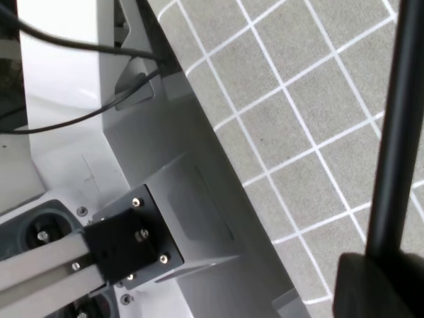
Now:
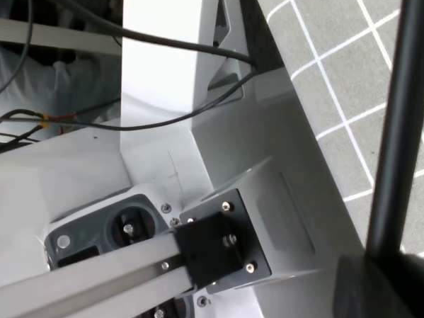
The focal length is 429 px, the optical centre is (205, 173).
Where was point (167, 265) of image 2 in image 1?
[78, 265]
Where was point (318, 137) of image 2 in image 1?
[215, 129]
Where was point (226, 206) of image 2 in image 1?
[136, 202]
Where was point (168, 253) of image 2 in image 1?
[77, 253]
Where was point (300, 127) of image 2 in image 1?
hidden
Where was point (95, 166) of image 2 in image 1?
[6, 176]
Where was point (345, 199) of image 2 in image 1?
[243, 184]
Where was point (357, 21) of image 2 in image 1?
[237, 19]
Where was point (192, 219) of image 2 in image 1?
[103, 219]
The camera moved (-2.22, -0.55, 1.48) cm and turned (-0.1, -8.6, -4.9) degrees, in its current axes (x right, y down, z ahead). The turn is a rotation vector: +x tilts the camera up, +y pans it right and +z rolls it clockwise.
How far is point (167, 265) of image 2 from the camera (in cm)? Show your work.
Match in image 1: (78, 265)
Lens distortion: small
Without the rotation = (78, 265) rotated by (0.1, 8.6, 4.9) degrees = (138, 253)
Parallax in x = 138 - 167 = -29 px
Pixels from centre = 138 - 205 = -67 px
Depth = (focal length * move right - pixels from centre * move ahead) / parallax = (429 * (-2.22) - (-67) * 1.48) / (-29) = (-952.38 - (-99.16)) / (-29) = -853.22 / (-29) = 29.4 cm
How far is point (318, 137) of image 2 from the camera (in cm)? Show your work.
Match in image 1: (215, 129)
Lens distortion: small
Without the rotation = (215, 129) rotated by (0.1, 8.6, 4.9) degrees = (284, 131)
Parallax in x = 284 - 318 = -34 px
Pixels from centre = 284 - 205 = 79 px
Depth = (focal length * move right - pixels from centre * move ahead) / parallax = (429 * (-2.22) - 79 * 1.48) / (-34) = (-952.38 - 116.92) / (-34) = -1069.3 / (-34) = 31.4 cm
